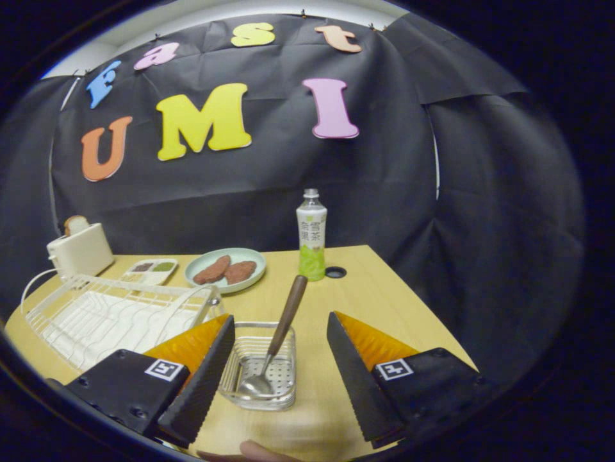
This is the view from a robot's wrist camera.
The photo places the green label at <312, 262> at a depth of 423mm.
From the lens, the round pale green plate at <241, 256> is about 555mm away.
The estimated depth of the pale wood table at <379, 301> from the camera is 363mm.
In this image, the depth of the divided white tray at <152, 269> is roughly 457mm.
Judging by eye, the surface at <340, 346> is 115mm from the camera.
